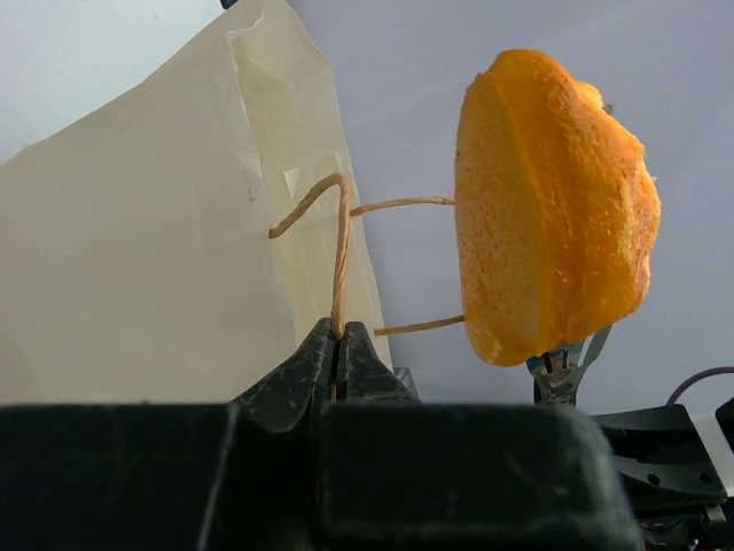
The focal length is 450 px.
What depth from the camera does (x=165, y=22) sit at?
22.43 inches

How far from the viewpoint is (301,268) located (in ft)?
0.940

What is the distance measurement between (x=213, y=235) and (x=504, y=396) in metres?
0.791

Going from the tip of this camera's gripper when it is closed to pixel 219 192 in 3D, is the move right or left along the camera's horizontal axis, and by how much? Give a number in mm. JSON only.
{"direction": "left", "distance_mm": 63}

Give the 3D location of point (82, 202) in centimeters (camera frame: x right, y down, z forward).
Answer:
(-16.4, -4.6, 26.5)

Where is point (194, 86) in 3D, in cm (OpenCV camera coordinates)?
(-8.1, -9.5, 22.0)

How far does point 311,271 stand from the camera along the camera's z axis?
0.290m

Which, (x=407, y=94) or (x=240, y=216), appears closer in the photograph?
(x=240, y=216)

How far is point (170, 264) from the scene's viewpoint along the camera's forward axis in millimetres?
237

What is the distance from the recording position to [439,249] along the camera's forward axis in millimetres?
825

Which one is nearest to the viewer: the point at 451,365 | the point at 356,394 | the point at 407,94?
the point at 356,394

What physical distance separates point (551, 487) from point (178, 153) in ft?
0.781

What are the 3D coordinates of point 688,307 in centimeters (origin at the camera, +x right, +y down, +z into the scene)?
(50.4, 4.1, 67.9)

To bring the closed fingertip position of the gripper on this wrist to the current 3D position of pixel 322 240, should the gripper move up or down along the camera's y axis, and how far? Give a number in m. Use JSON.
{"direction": "up", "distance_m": 0.041}

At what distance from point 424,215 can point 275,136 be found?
1.824ft

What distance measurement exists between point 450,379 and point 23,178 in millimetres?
802

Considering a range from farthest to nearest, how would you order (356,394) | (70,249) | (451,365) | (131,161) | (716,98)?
(451,365), (716,98), (70,249), (131,161), (356,394)

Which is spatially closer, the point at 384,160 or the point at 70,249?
the point at 70,249

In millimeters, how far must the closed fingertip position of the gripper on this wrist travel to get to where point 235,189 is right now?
104

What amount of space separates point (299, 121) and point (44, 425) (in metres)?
0.273

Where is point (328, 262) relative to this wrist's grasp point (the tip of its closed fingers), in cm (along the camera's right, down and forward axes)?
(-1.4, -2.8, 13.6)

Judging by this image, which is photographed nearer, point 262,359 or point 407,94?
point 262,359

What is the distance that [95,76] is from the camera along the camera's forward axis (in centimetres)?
47.4

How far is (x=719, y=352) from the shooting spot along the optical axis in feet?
2.242

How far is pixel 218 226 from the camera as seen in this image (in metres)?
0.223

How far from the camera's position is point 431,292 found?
2.828ft

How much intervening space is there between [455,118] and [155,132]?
0.593 m
